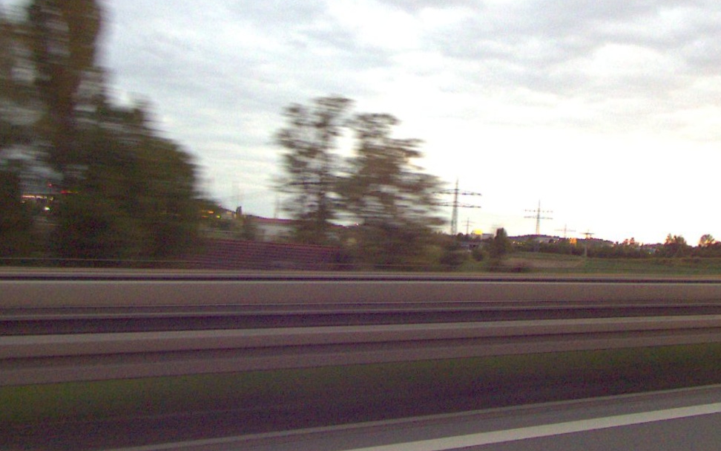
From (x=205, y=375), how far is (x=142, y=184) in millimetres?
42743

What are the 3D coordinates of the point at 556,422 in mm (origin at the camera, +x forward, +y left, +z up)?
(6537, -1791, -1721)

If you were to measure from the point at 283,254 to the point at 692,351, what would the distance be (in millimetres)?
45956

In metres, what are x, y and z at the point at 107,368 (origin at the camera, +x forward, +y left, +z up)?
(5.58, 1.93, -1.05)

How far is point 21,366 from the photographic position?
5323 mm

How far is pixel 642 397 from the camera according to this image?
7.76 m

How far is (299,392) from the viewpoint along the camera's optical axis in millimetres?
6947

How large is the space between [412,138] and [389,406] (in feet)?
161

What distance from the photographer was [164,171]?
1928 inches

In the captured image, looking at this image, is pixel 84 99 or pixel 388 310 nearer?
pixel 388 310

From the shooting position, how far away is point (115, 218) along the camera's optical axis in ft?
149

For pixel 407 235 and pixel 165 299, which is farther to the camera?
pixel 407 235

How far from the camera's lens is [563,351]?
357 inches

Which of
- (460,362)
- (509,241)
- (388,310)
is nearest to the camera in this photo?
(460,362)

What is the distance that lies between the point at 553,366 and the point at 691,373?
1.95 m

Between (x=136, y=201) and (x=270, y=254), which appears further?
(x=270, y=254)

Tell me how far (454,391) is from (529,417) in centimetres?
99

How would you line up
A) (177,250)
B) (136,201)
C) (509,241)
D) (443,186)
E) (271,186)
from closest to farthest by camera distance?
(136,201) → (177,250) → (443,186) → (509,241) → (271,186)

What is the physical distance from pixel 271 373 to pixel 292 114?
210 ft

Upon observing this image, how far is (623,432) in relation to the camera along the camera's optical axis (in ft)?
20.5

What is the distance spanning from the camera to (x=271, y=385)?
699cm

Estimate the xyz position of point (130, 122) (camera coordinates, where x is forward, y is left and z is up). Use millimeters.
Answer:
(47947, 14885, 6367)

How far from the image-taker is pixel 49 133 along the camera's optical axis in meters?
53.5
